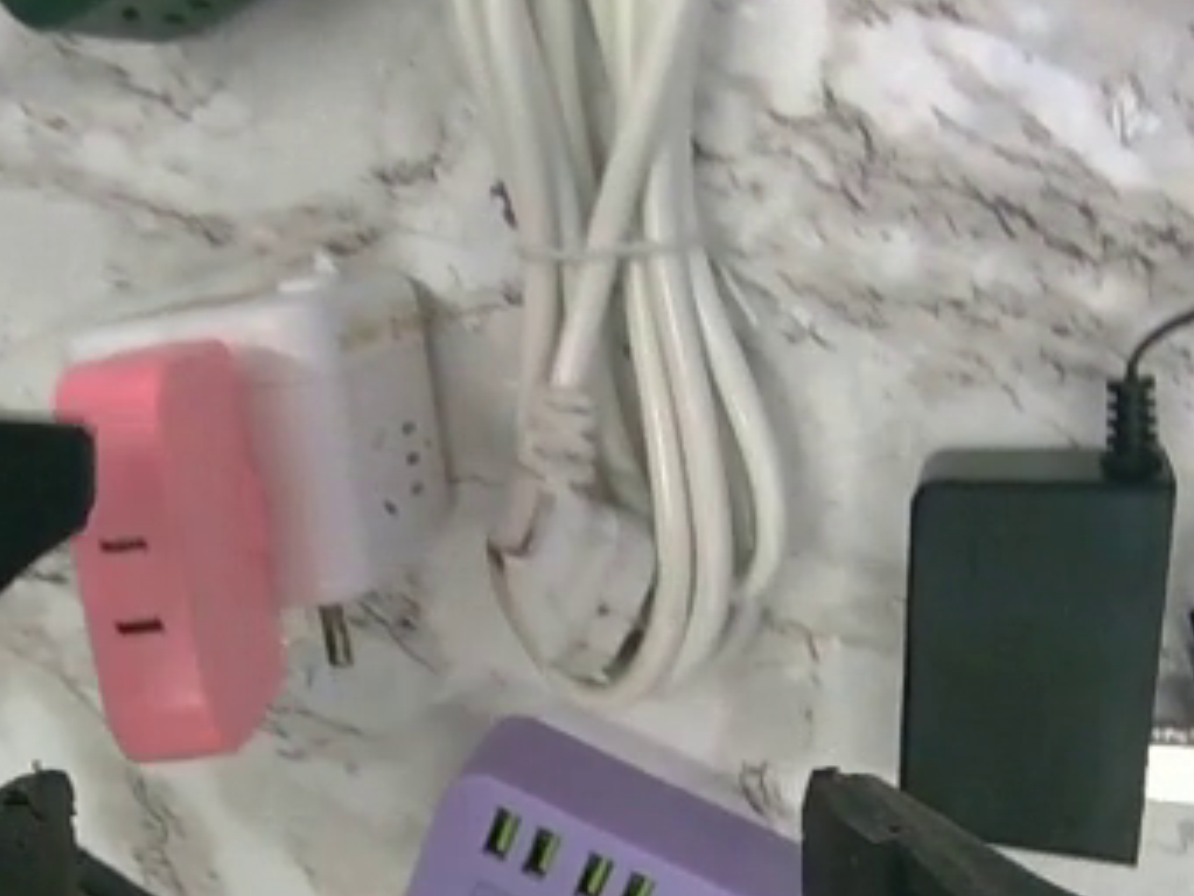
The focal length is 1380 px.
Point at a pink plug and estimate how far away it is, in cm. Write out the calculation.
Location: (176, 551)
Edge pixels: (149, 351), (199, 754)
Size in the image = sqrt((199 - 149)**2 + (754 - 351)**2) = 406 px
Physical size ~ 6.3 cm
Depth = focal length * physical size / size in the image = 1380 * 6.3 / 406 = 21.4 cm
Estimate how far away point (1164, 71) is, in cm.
23.7
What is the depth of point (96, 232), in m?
0.315
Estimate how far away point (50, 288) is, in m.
0.323
